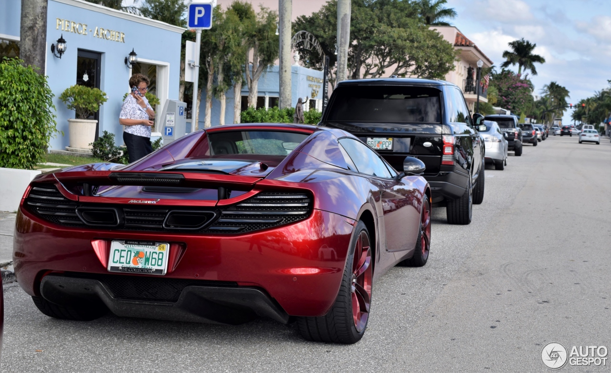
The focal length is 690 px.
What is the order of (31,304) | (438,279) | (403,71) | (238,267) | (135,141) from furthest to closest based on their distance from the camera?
(403,71)
(135,141)
(438,279)
(31,304)
(238,267)

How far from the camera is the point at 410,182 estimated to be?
20.0 feet

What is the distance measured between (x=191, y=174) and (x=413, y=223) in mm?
2629

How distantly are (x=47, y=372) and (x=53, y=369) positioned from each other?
52mm

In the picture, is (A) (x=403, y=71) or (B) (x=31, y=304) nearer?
(B) (x=31, y=304)

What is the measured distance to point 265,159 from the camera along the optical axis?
16.2ft

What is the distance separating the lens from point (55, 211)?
3945mm

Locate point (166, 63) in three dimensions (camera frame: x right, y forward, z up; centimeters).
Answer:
(-413, 2066, 368)

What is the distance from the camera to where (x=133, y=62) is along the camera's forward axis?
18.9 m

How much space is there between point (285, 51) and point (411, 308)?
15070 millimetres

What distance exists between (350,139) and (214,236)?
2.03 m

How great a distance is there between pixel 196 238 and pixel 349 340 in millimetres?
1181

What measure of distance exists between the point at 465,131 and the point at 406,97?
1.13 m

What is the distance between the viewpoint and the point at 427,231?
270 inches

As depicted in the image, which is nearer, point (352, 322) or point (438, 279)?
point (352, 322)

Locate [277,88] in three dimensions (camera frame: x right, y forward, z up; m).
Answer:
(-1.57, 38.22, 5.38)

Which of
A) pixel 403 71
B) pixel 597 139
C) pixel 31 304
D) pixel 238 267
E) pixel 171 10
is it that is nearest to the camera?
pixel 238 267

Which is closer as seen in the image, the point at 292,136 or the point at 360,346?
the point at 360,346

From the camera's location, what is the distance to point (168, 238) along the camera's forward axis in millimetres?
3678

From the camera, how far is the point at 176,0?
3953 centimetres

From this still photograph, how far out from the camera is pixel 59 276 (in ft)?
12.7

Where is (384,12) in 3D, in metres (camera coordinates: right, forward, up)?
(4.97, 43.66, 10.98)

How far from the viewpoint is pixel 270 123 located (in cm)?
541
